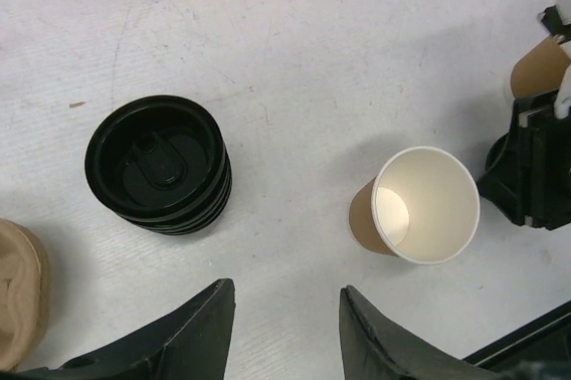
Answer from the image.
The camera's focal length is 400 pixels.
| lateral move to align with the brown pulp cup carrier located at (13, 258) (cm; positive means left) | +19.5 |
